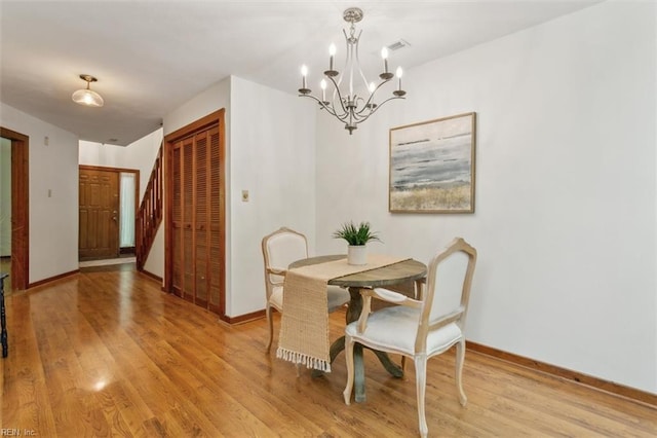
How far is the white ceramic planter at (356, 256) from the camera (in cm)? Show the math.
Opposite edges: (357, 245), (357, 265)
Real size ≈ 14.1 cm
Size in the image = 265 - 245 = 20 px
Focal length ≈ 320 px
Distance = focal length × real size / size in the image = 320 × 14.1 / 20 = 225.6 cm
